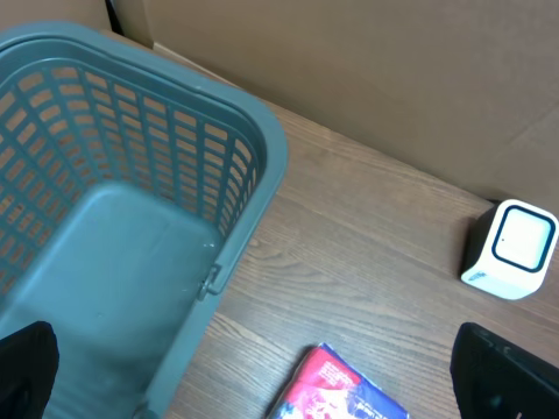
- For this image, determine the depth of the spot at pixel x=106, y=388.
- 46.6 cm
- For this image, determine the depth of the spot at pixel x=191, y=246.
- 56.1 cm
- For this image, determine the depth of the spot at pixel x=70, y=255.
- 52.7 cm
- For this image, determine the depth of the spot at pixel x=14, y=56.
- 34.4 cm
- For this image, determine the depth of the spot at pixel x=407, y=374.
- 53.5 cm
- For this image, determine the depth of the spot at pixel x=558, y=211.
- 63.8 cm
